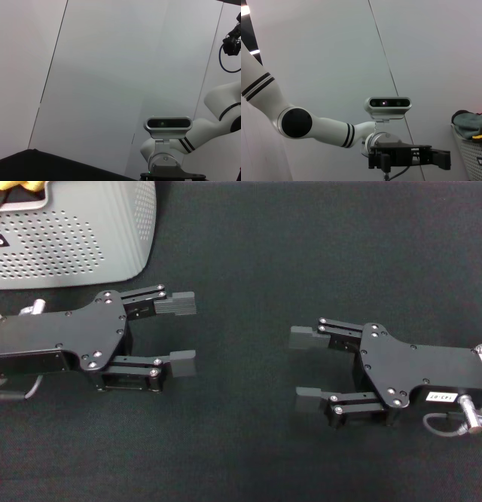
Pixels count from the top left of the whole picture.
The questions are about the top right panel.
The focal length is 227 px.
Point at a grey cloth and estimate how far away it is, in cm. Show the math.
Pixel: (466, 123)
Endpoints: (467, 112), (467, 138)
Apparent size = 138 - 112 = 26 px
True size: about 7.0 cm
Depth = focal length * true size / apparent size = 227 * 7.0 / 26 = 61.1 cm
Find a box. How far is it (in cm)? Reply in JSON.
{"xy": [471, 158], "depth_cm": 60.8}
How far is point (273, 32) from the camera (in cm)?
76.1
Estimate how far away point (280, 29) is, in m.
0.762
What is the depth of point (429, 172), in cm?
71.0
